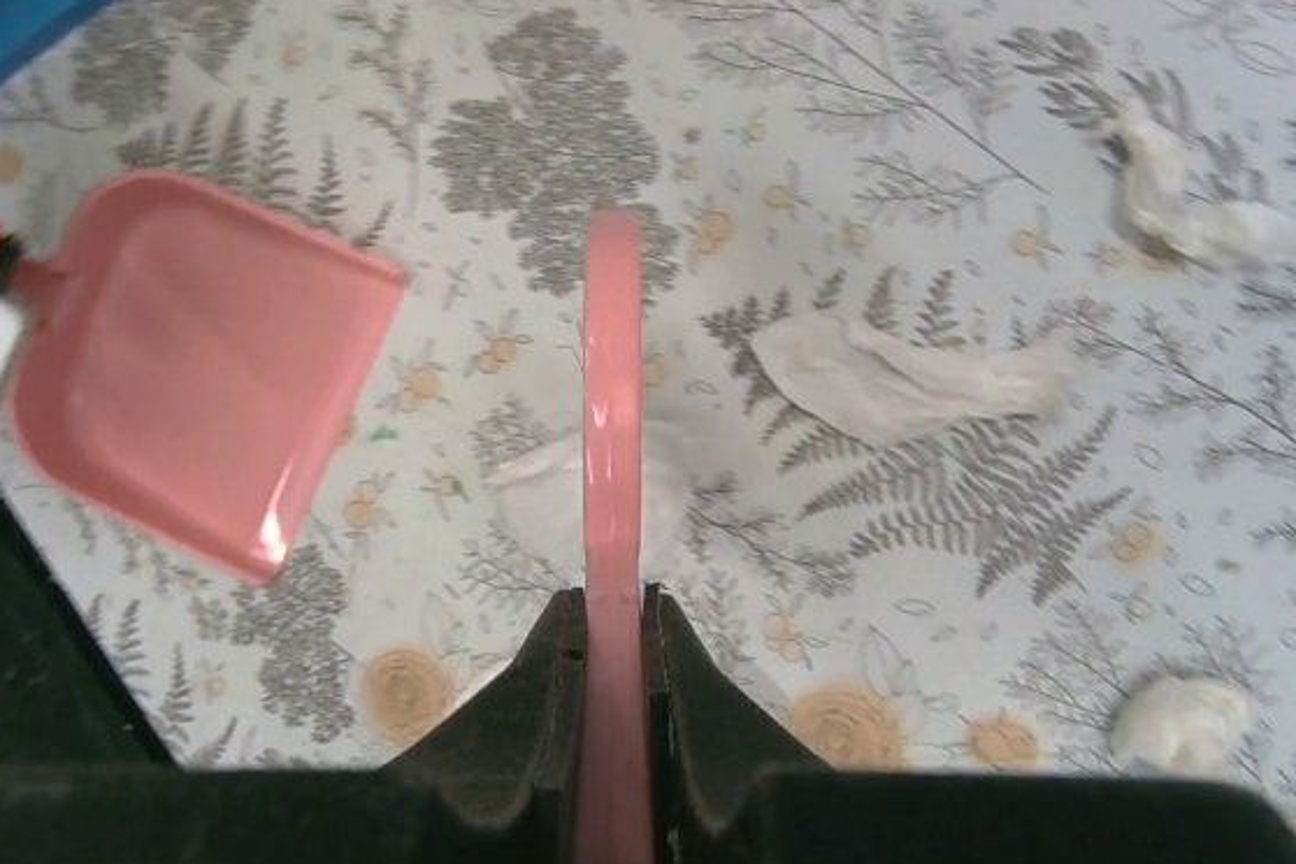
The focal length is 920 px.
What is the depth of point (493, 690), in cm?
10.0
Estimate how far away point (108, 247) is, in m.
0.375
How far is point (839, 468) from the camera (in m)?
0.329
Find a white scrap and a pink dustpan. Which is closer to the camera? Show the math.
White scrap: pixel (1188, 728), depth ≈ 27.8 cm
Pink dustpan: pixel (200, 351), depth ≈ 38.7 cm
Depths: 27.8 < 38.7
Closer to the camera: white scrap
